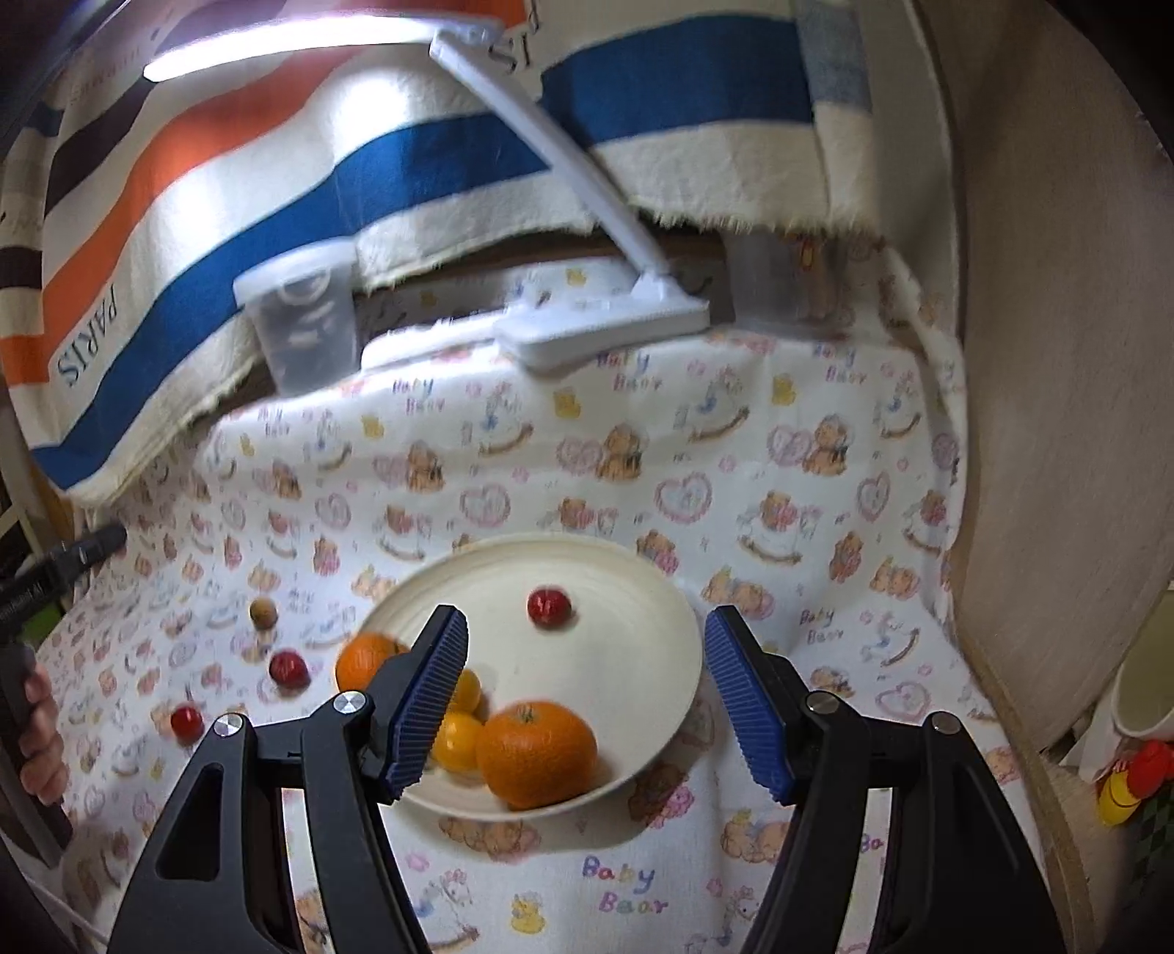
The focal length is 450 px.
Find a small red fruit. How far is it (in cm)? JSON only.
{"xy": [549, 606], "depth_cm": 25.2}
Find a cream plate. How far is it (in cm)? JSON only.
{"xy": [632, 661], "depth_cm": 22.6}
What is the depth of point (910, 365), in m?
0.230
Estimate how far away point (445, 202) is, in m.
0.253
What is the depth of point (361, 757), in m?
0.061
